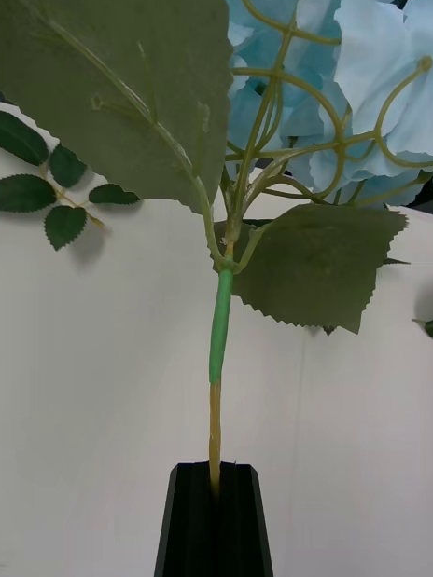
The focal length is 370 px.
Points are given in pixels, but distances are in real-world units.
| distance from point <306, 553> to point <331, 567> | 0.027 meters |
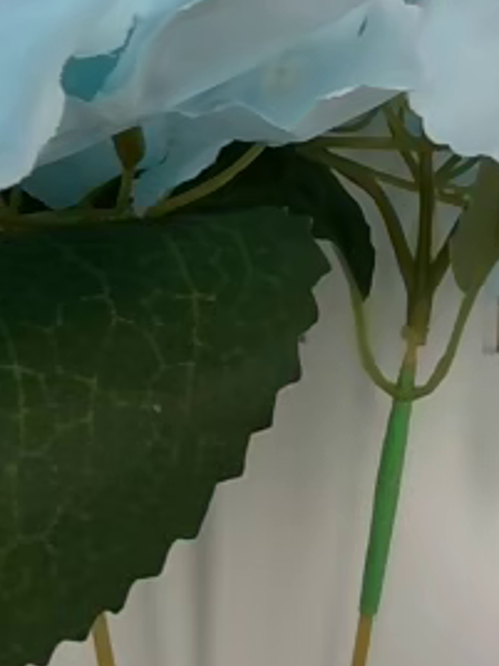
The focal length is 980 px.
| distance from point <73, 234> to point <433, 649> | 0.156 meters |
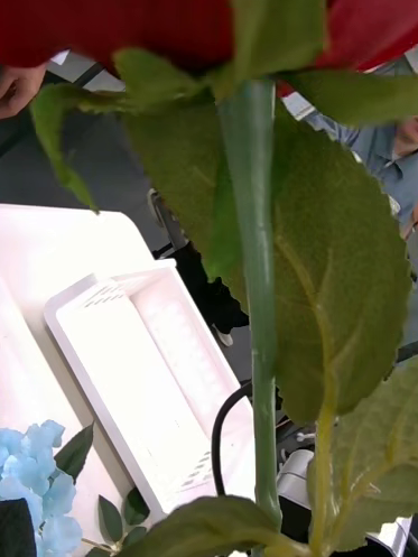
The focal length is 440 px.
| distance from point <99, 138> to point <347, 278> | 3.081 meters |
